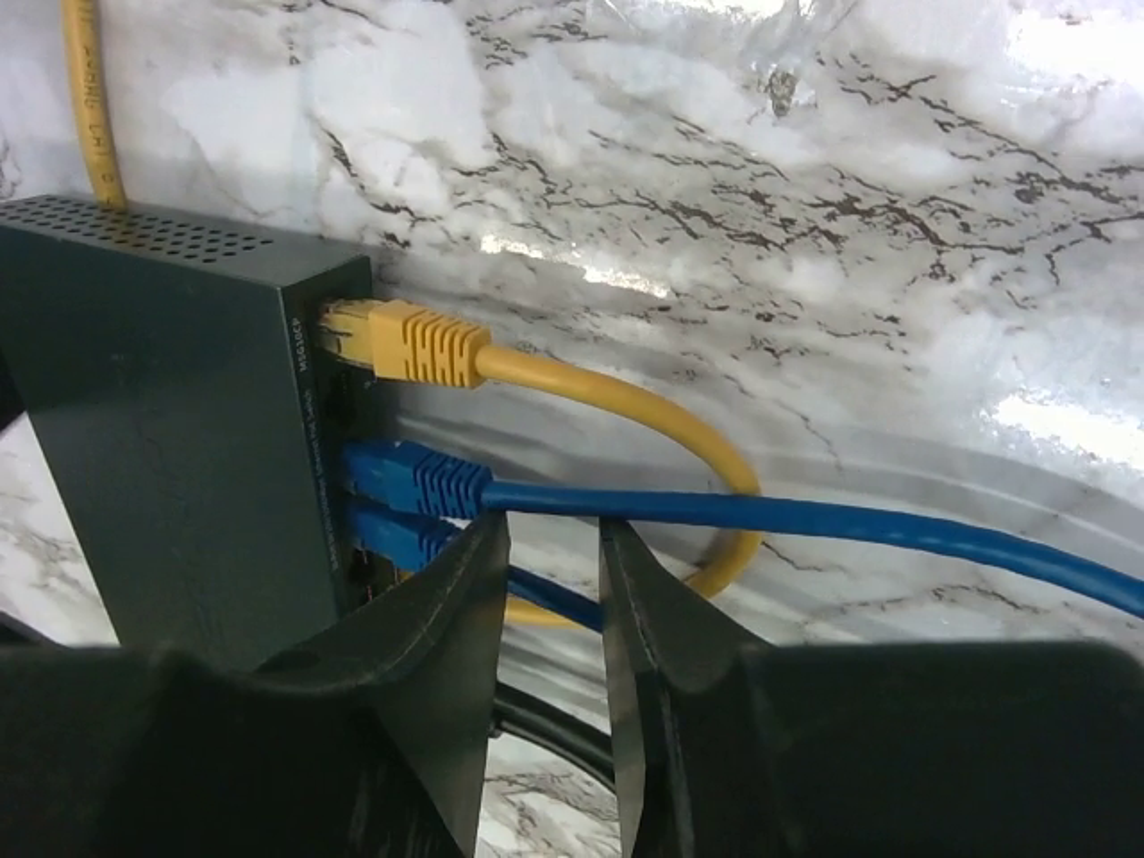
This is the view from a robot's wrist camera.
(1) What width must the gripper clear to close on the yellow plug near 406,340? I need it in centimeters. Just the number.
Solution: 1.5
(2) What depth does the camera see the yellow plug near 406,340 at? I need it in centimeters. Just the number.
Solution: 13.3
